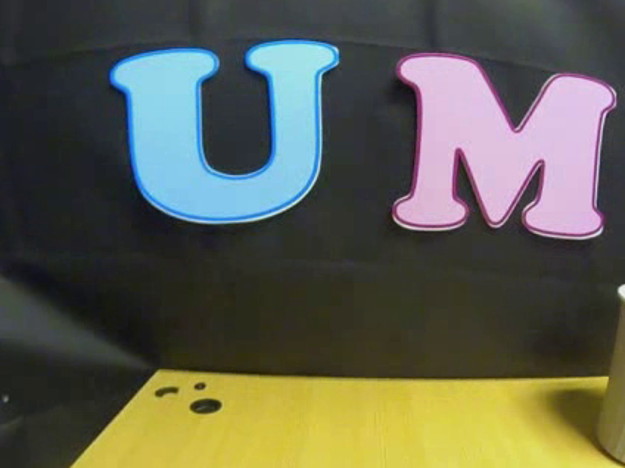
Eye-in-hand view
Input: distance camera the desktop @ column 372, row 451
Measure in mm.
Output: approximately 511 mm
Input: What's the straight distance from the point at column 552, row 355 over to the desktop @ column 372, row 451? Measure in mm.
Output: approximately 382 mm
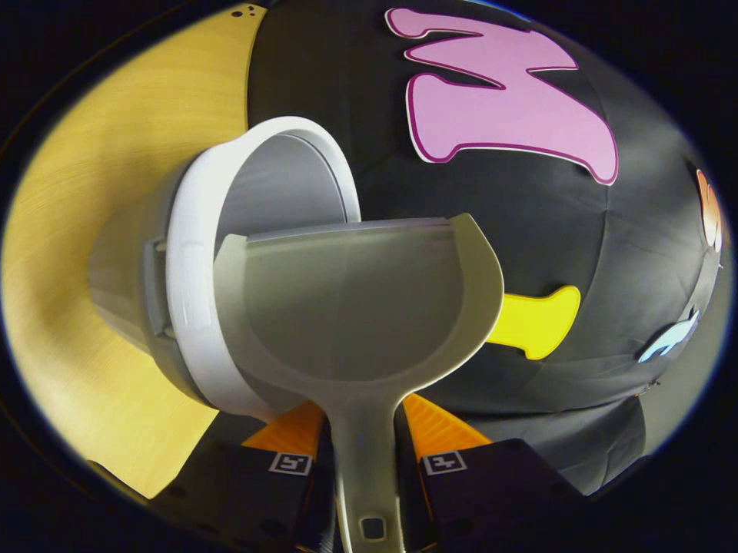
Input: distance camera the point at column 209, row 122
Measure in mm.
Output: approximately 250 mm
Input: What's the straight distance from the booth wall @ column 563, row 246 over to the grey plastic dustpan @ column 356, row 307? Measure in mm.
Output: approximately 310 mm
